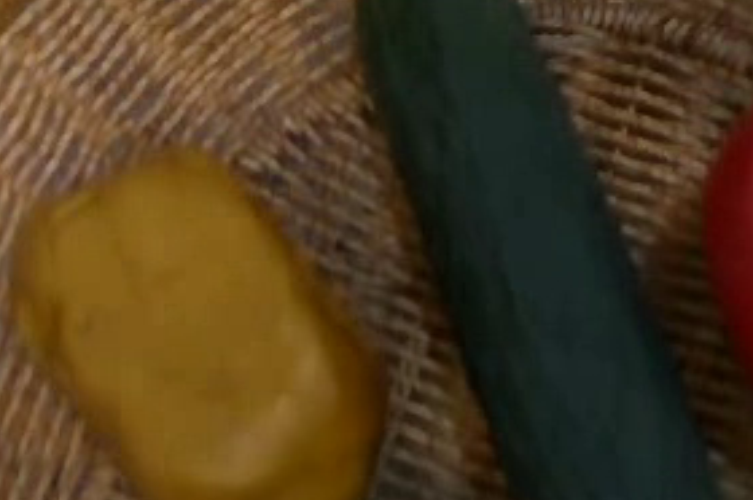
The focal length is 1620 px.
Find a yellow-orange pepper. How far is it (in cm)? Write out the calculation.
Pixel: (162, 297)
Edges: (102, 434), (314, 273)
Span in the image = √((314 - 102)² + (434 - 273)²) = 266 px
Real span ≈ 5.2 cm
Depth = focal length · real span / span in the image = 1620 · 5.2 / 266 = 31.7 cm
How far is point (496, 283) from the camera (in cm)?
31.2
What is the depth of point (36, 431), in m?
0.354
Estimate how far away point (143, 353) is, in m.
0.310
